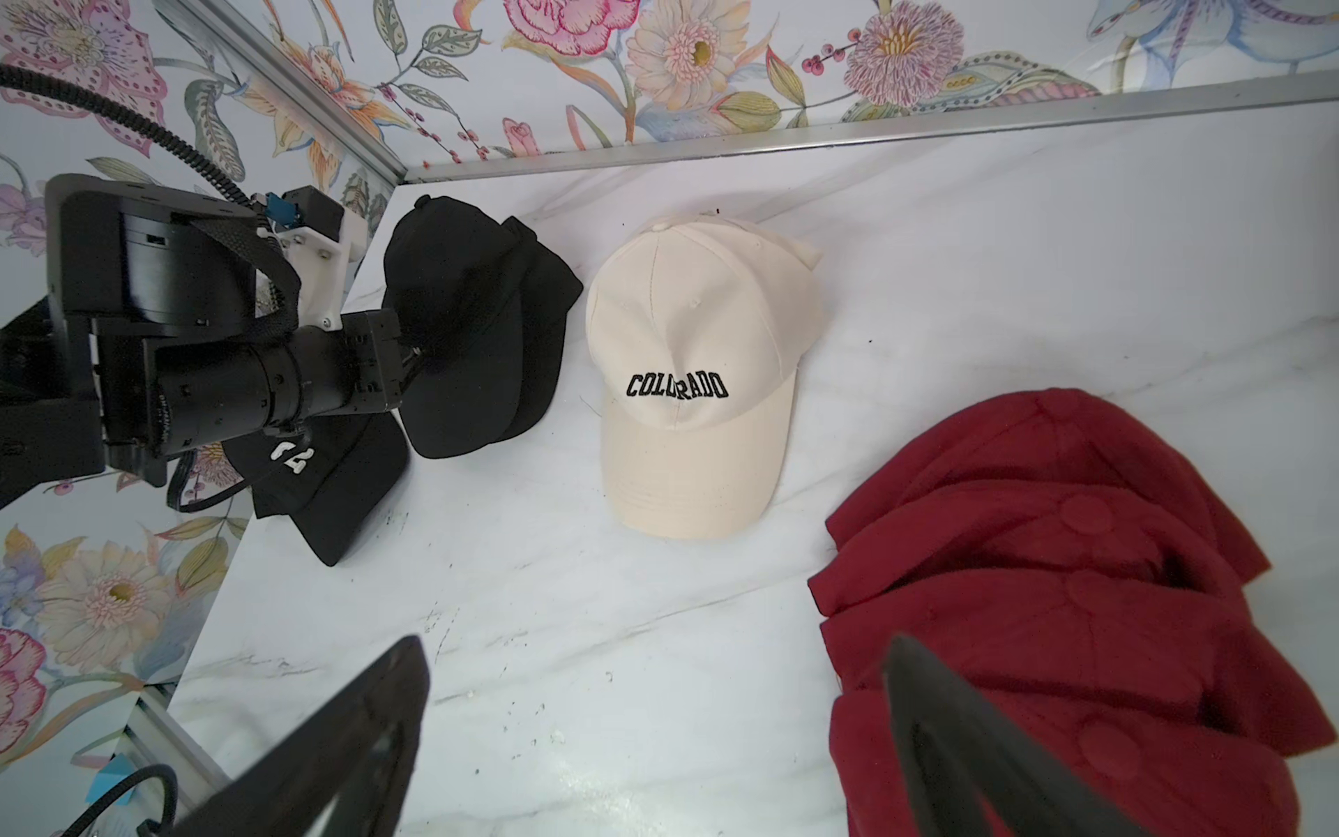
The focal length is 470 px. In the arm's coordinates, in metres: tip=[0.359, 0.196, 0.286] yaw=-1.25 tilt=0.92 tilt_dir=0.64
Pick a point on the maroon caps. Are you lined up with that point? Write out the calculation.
Maroon caps: at (1051, 615)
Where the gripper would land if lowered straight down: (802, 629)
Gap right in the image ≈ 0.110 m
Gap up in the image ≈ 0.010 m
Image right, in the arm's axes = (cos(yaw), sin(yaw)) = (cos(-1.25), sin(-1.25)) = (0.315, -0.949)
Image up, in the arm's axes = (-sin(yaw), cos(yaw)) = (0.949, 0.315)
Move = gap right × image right + gap up × image up = 0.110 × (0.315, -0.949) + 0.010 × (0.949, 0.315) = (0.044, -0.101) m
Target = tip + move = (0.359, 0.196) + (0.044, -0.101) = (0.403, 0.095) m
Distance to move = √(0.044² + (-0.101)²) = 0.110 m
Lined up (within 0.02 m)? 0.110 ≥ 0.02, so no
